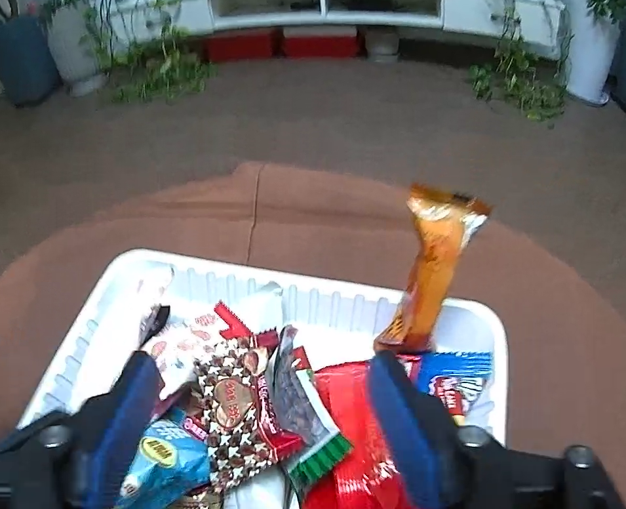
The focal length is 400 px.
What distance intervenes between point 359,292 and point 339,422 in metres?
0.093

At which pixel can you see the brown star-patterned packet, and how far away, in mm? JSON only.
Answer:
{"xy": [233, 409], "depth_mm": 170}

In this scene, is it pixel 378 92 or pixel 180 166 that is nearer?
pixel 180 166

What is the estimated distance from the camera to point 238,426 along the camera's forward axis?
0.164 m

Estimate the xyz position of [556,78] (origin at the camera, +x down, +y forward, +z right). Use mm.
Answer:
(-816, 1517, 1185)

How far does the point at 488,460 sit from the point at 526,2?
5.964 ft

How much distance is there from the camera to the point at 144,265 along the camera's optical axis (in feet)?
0.919

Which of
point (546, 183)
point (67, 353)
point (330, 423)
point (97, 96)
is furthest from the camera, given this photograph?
point (97, 96)

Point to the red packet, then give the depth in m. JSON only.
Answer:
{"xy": [359, 482], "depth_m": 0.154}

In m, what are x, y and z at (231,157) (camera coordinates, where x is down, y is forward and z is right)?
(-0.320, 1.269, -0.264)

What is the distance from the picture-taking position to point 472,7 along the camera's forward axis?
132.8 cm

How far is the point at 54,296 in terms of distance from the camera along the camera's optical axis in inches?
11.74

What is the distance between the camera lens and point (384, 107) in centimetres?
142.5

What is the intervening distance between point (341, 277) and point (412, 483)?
0.227 metres

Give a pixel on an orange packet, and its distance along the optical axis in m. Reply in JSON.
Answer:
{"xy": [434, 277], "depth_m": 0.196}

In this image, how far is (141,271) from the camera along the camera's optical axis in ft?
0.919

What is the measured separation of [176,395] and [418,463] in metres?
0.147

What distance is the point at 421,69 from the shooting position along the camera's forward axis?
1643 mm

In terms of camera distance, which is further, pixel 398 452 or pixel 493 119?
pixel 493 119

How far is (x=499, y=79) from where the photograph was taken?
5.035ft
